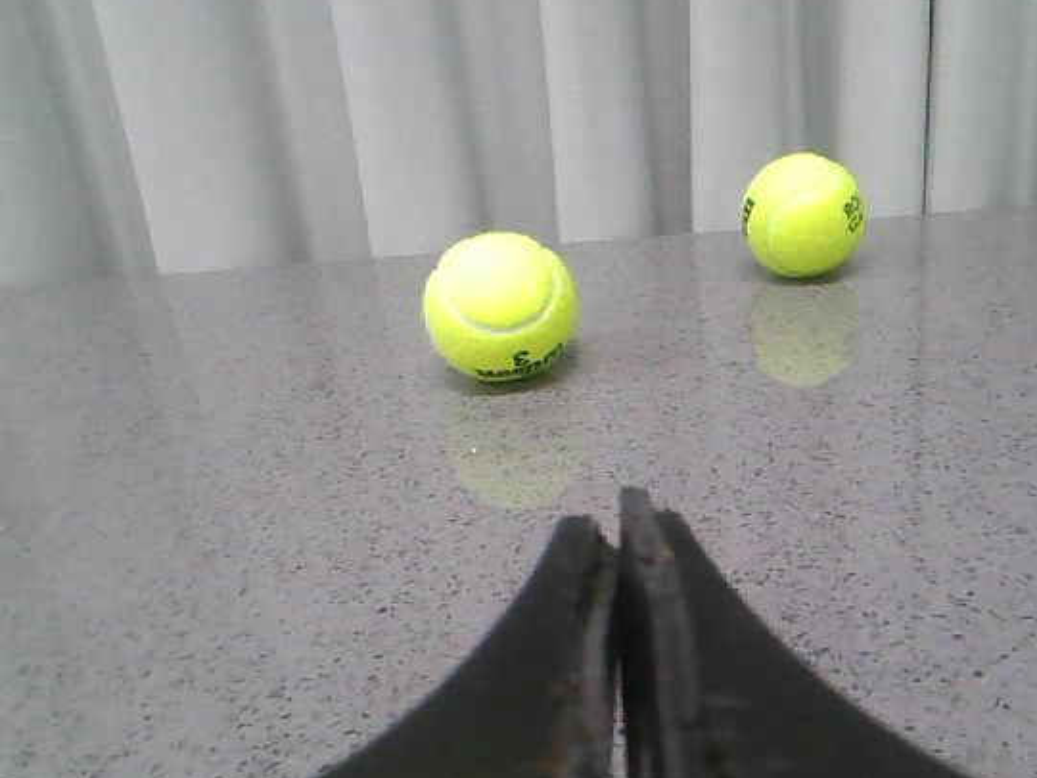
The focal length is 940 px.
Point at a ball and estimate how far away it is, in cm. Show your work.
Position in the image: (501, 307)
Edges: (422, 307), (577, 307)
Size in the image = 577 - 422 = 155 px
Physical size ≈ 6.8 cm
Distance = focal length × physical size / size in the image = 940 × 6.8 / 155 = 41.2 cm
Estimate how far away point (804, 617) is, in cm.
25.2
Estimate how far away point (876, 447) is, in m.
0.337
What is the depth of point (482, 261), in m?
0.402
